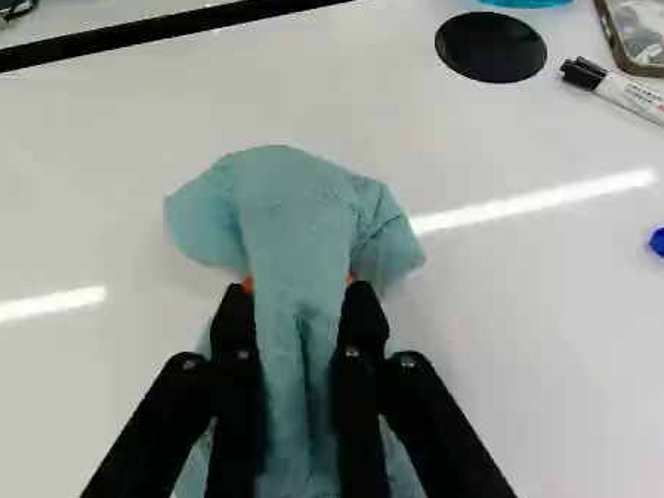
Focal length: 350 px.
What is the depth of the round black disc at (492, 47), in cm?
28.3
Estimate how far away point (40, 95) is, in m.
0.296
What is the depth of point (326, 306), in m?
0.131
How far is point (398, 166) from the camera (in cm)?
24.5
